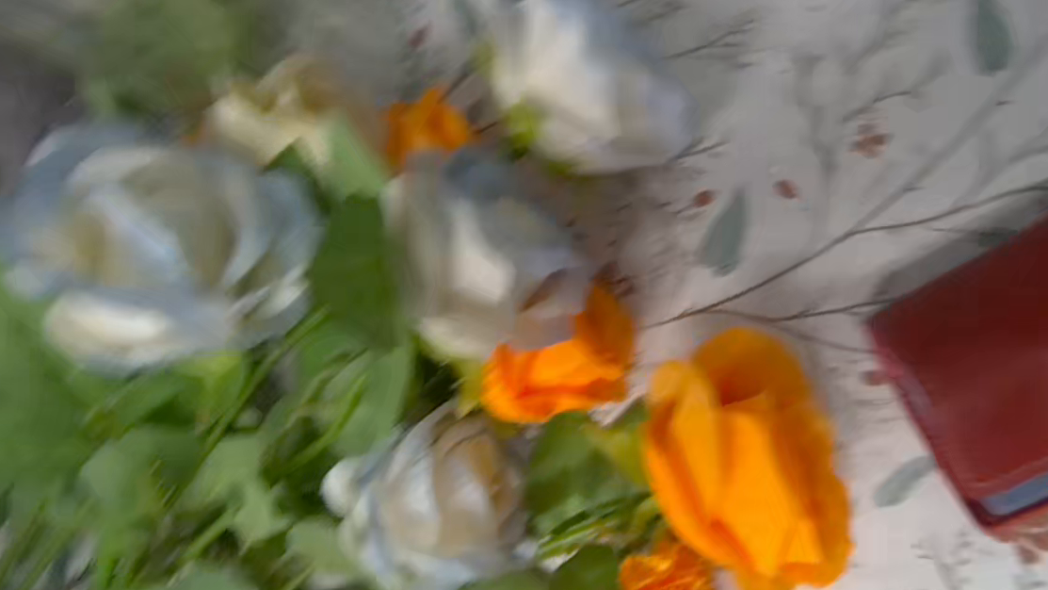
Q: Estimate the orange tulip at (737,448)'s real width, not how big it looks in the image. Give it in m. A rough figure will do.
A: 0.06 meters
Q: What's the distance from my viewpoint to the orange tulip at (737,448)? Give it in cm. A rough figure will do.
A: 18 centimeters
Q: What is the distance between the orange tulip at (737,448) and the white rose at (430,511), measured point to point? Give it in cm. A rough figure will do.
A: 10 centimeters
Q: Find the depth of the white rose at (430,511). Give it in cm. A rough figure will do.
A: 20 centimeters
